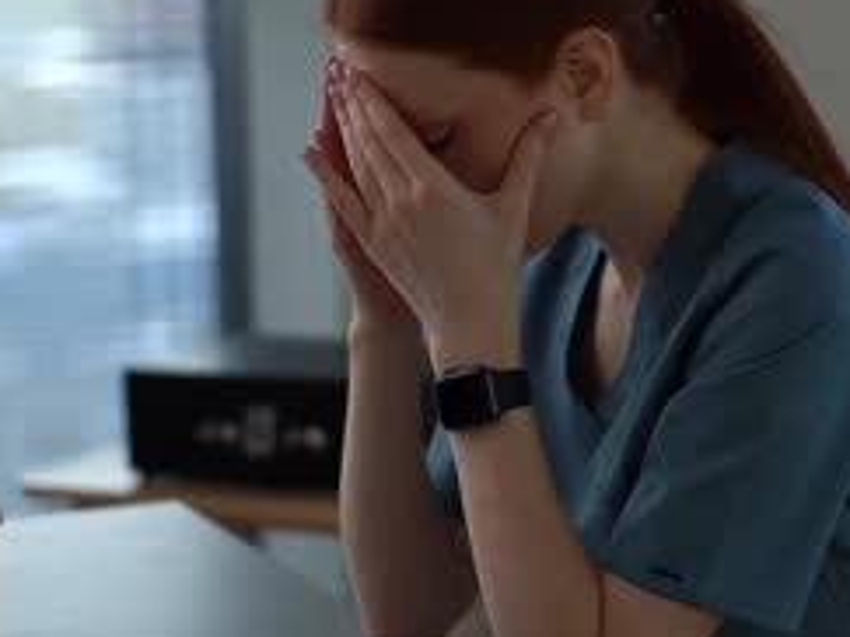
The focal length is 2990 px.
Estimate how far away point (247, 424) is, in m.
3.06
